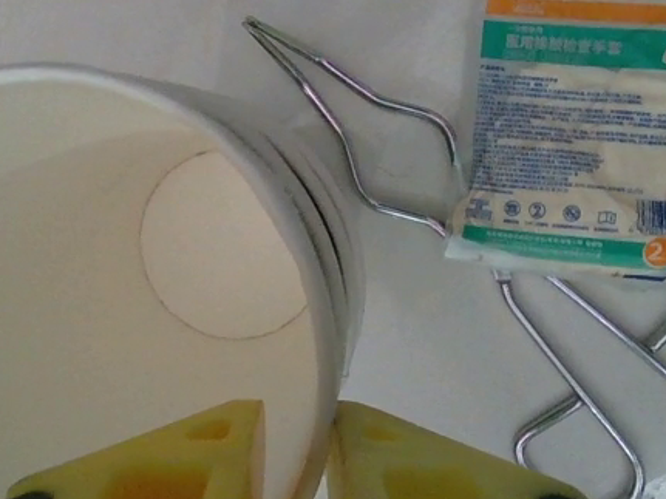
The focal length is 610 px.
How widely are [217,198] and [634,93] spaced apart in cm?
14.7

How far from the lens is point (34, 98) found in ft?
0.296

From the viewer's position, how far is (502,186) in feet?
0.721

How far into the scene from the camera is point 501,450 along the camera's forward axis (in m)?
0.249

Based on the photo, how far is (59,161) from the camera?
128 millimetres

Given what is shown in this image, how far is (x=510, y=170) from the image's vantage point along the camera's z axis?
21.9 centimetres

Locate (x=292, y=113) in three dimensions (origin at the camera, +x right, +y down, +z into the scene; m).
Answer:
(-0.016, -0.054, 0.236)

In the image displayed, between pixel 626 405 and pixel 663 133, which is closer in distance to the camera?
pixel 663 133

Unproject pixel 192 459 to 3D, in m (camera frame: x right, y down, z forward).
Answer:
(-0.017, 0.025, 0.073)

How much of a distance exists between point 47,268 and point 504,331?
0.168 metres

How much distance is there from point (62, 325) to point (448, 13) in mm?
171

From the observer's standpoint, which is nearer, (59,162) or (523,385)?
(59,162)

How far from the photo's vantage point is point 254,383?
17.3 centimetres

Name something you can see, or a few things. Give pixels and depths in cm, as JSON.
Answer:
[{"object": "printed packet", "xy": [598, 105], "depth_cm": 21.4}]

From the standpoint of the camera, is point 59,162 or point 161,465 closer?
point 161,465

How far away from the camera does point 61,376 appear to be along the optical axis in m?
0.146

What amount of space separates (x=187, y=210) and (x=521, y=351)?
138mm

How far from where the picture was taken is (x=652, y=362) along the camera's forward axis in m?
0.233
